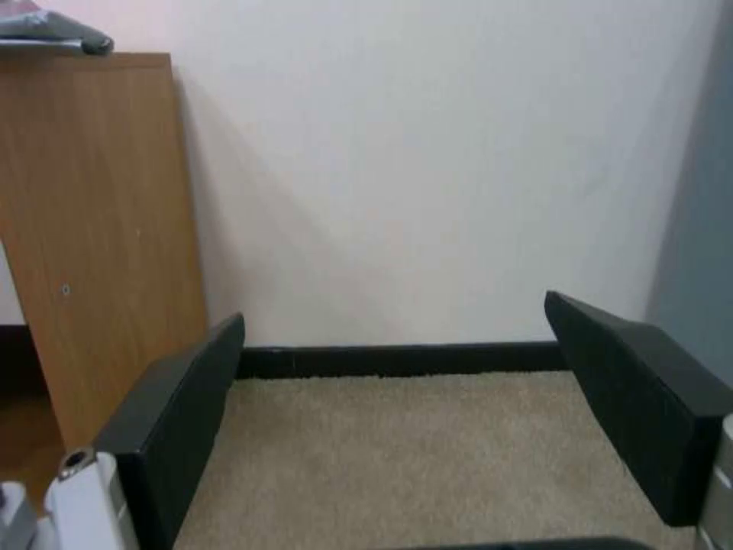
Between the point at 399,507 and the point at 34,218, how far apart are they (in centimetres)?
47.9

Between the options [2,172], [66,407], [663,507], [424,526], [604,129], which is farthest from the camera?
[604,129]

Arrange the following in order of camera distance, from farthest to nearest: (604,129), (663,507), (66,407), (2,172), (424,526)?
(604,129) → (424,526) → (66,407) → (2,172) → (663,507)

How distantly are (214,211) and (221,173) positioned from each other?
51mm

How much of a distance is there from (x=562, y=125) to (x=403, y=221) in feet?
0.914

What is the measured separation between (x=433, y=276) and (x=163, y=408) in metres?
0.609

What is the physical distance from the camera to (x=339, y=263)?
0.651m

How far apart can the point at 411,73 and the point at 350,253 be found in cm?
23.8

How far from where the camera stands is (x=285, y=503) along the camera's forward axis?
0.520m

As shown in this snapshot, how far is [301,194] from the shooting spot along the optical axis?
0.612 metres

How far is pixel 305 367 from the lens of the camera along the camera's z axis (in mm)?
704

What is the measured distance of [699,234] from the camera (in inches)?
23.20

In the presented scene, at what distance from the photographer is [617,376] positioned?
8.9 cm

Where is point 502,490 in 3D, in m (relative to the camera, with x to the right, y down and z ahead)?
(0.194, 0.242, 0.541)

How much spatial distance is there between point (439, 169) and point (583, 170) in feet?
0.801

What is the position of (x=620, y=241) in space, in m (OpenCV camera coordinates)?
(0.448, -0.039, 0.662)

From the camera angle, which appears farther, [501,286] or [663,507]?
[501,286]

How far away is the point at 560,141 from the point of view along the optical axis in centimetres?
60.5

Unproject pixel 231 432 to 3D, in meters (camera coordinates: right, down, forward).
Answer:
(-0.229, 0.201, 0.611)

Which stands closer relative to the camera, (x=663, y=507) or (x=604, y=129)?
(x=663, y=507)

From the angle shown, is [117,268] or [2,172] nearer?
[2,172]

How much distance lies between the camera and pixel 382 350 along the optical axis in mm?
703

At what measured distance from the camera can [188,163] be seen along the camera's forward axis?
0.589 metres
